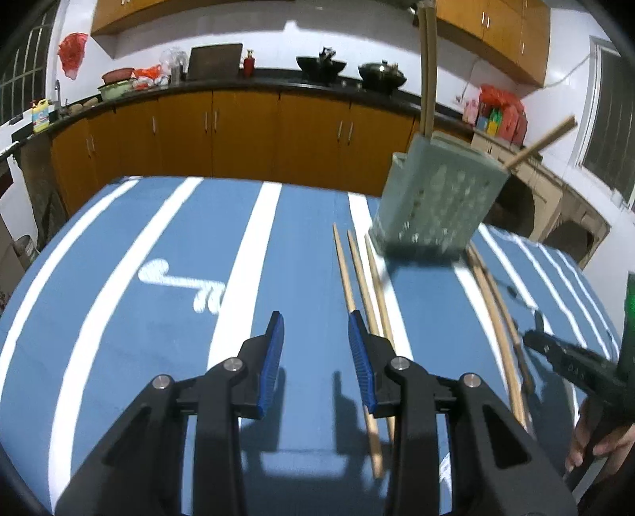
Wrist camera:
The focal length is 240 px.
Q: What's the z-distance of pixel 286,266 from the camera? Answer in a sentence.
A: The depth is 0.241 m.
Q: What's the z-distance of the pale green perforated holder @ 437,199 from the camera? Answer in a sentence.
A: The depth is 0.224 m.
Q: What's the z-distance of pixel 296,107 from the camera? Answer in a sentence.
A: The depth is 1.127 m.
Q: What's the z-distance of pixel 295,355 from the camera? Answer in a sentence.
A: The depth is 0.172 m.
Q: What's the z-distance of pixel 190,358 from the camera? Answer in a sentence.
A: The depth is 0.152 m.
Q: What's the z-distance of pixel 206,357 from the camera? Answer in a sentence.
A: The depth is 0.156 m.
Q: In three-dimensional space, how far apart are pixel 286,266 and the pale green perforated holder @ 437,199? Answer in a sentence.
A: The distance is about 0.170 m.
